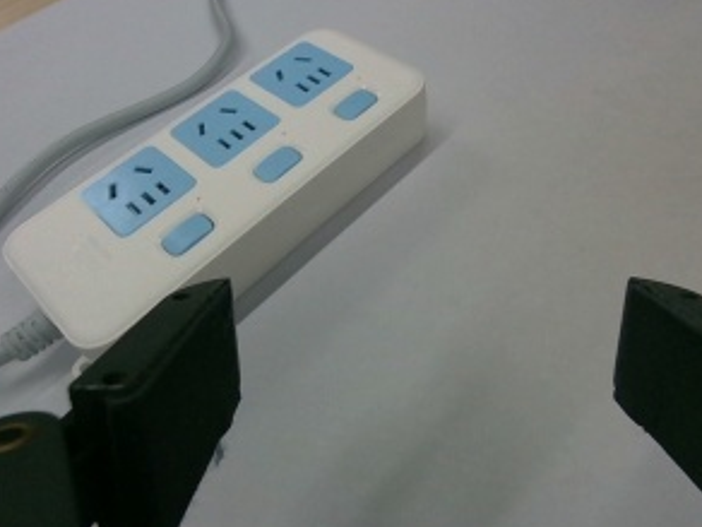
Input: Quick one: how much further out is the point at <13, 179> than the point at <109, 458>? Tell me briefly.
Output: The extra depth of the point at <13, 179> over the point at <109, 458> is 180 millimeters.
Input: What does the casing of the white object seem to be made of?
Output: Hard plastic.
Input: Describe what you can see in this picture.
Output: A white power strip with three blue socket panels and three blue switches lies on a pale, plain surface. A grey cord is attached to it and another stretch of grey cord runs behind it. Two black gripper fingers reach in from the lower left and right edges.
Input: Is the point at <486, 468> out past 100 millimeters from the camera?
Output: Yes.
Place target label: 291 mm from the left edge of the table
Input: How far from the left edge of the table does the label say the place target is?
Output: The label says it is 291 mm from the left edge of the table.
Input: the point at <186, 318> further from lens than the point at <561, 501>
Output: No.
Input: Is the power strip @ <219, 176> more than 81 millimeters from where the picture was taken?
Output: Yes.
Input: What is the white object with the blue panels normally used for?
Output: Powering several electrical devices.
